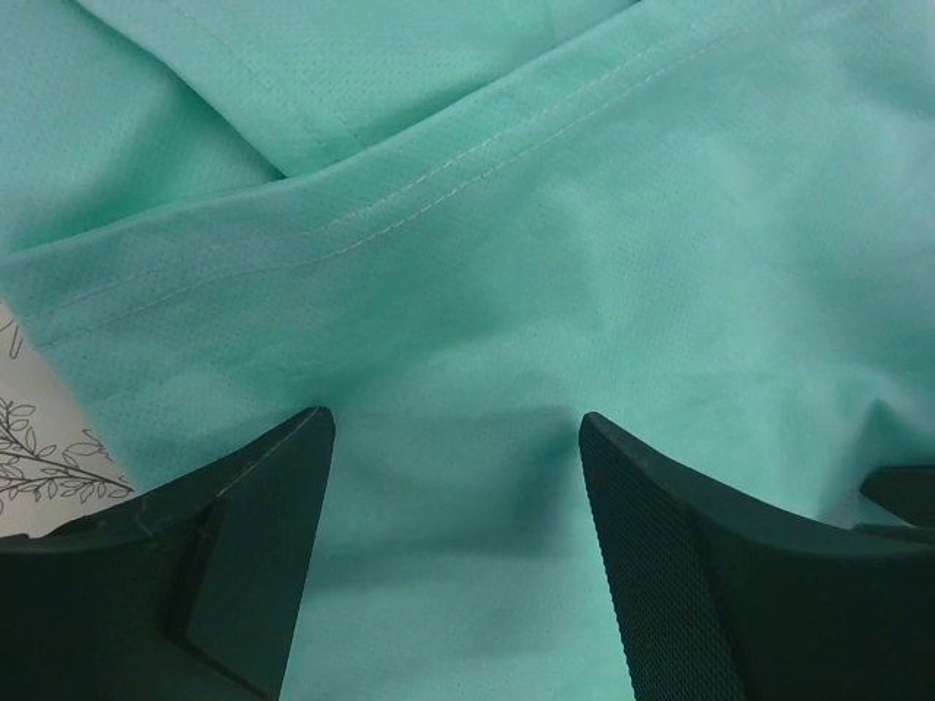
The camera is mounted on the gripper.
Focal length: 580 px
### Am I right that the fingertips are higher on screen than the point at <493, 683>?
Yes.

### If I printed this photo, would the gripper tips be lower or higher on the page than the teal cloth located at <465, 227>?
The gripper tips are lower in the photo.

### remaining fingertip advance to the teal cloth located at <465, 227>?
Around 0.034 m forward.

